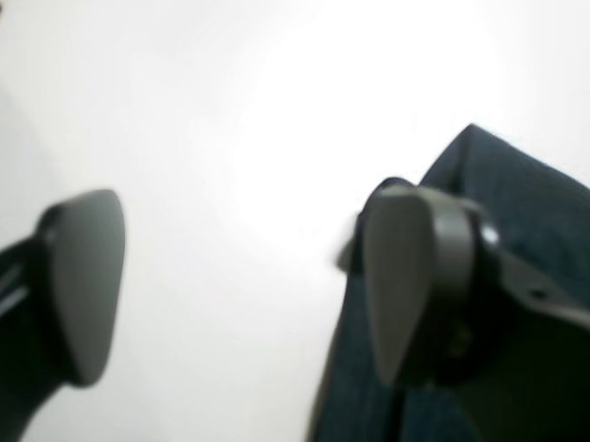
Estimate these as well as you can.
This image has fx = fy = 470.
Compute the depth of the surface at <227, 80> in camera coordinates.
A. 26.1 cm B. 12.2 cm
A
camera to the surface at <68, 306> distance pls
A. 16.6 cm B. 7.8 cm
B
Determine the distance from the surface at <155, 40> to the surface at <108, 297>.
A. 20.8 cm B. 29.5 cm C. 41.8 cm
A
distance from camera to the surface at <155, 40>?
A. 42.6 cm B. 26.4 cm C. 16.4 cm D. 68.8 cm
B
From the camera's point of view, which is nearer: the surface at <134, 114> or the surface at <108, 297>?
A. the surface at <134, 114> B. the surface at <108, 297>
B
If I'm looking through this camera, how far away is the surface at <426, 254>?
A. 11.5 cm B. 8.0 cm
B
Guess how far the surface at <9, 183> is from the lens.
A. 22.4 cm B. 39.5 cm
A
